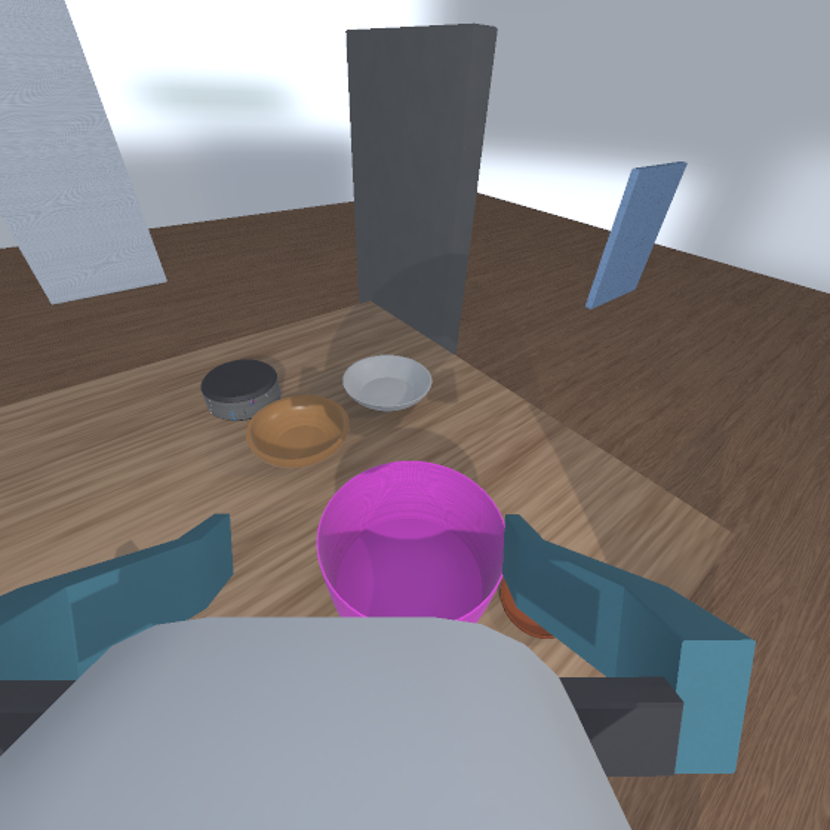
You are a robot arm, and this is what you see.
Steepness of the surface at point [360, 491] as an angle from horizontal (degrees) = 86
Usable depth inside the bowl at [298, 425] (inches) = 1.0
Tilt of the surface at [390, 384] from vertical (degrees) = 89
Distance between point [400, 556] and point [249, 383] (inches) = 10.6
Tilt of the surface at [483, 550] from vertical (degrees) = 6
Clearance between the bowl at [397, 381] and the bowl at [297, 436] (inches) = 0.7
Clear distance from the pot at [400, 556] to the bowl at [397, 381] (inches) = 5.0
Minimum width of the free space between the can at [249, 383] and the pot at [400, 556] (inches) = 7.9
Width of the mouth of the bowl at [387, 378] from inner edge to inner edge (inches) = 4.1
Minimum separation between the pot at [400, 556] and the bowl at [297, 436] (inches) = 3.1
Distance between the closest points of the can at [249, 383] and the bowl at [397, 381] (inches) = 3.1
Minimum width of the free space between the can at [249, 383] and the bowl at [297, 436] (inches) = 0.7
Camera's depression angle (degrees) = 40
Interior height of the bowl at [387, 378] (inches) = 0.9
